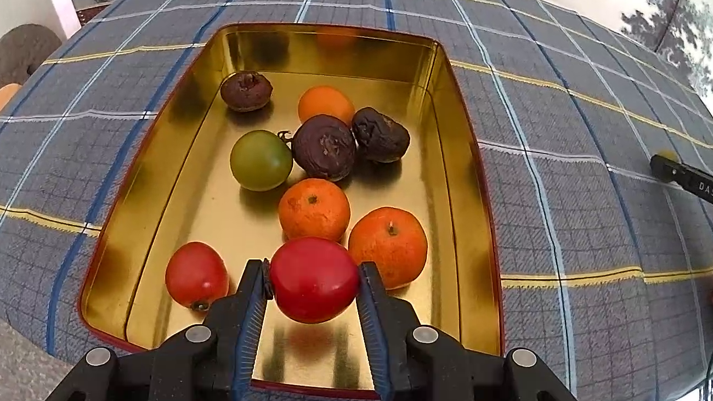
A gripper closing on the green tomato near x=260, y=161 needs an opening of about 35 mm.
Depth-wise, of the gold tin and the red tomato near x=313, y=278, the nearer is the red tomato.
